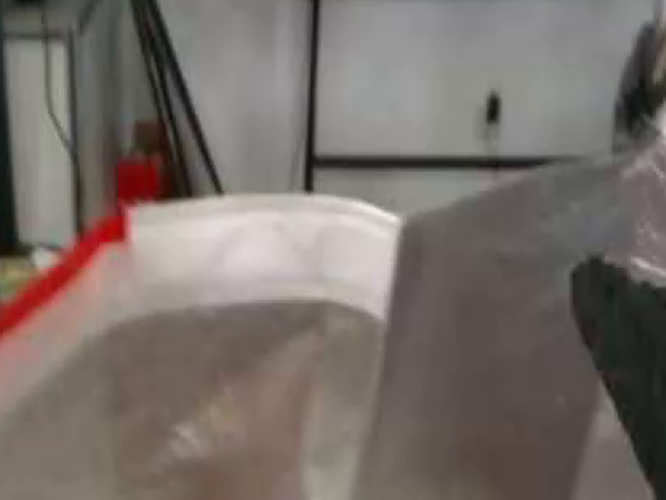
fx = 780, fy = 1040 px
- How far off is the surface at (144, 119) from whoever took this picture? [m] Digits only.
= 2.904
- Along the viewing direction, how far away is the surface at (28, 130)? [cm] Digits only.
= 170.6
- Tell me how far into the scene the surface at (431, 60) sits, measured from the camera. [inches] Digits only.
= 117.6
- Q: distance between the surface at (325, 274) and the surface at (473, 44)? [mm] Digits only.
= 2802
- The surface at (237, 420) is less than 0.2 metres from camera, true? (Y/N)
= N.
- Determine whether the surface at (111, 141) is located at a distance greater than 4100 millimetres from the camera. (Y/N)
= N.
